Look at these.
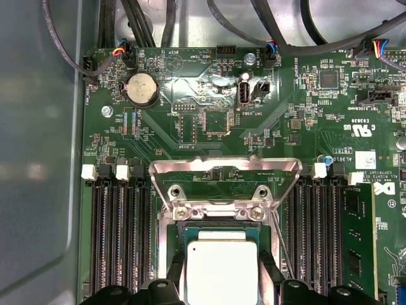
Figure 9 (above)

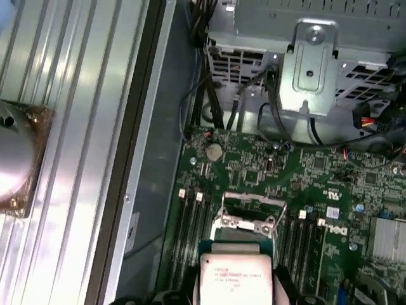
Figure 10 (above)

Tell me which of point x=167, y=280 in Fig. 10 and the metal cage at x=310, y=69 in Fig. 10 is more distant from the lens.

point x=167, y=280 in Fig. 10

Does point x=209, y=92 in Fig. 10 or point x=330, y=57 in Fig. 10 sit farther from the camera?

point x=209, y=92 in Fig. 10

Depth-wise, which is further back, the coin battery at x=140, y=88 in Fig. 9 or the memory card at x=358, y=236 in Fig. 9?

the coin battery

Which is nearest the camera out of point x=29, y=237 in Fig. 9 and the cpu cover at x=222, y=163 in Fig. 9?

point x=29, y=237 in Fig. 9

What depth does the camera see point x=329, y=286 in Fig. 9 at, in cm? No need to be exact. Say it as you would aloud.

fifteen centimetres

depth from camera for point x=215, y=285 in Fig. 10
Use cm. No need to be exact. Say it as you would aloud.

fifteen centimetres

